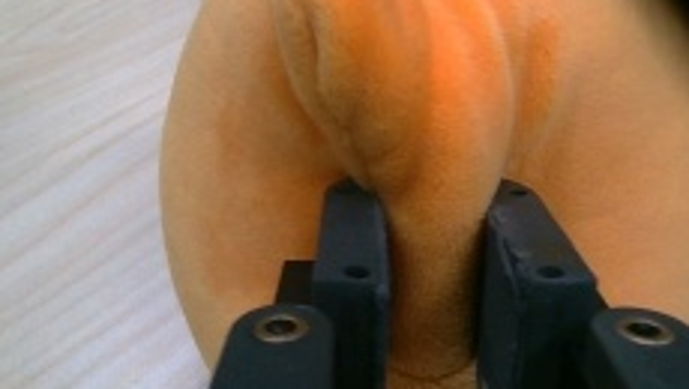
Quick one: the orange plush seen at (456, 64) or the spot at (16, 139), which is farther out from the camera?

It would be the spot at (16, 139).

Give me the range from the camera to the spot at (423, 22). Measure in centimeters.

The spot at (423, 22) sits about 8.6 cm away.

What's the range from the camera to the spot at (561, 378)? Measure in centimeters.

The depth is 7.6 cm.

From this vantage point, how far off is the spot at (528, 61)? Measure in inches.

Somewhere near 4.3 in.

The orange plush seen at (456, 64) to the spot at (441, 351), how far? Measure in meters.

They're about 0.041 m apart.

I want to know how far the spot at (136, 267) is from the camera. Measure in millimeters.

It's about 191 mm away.

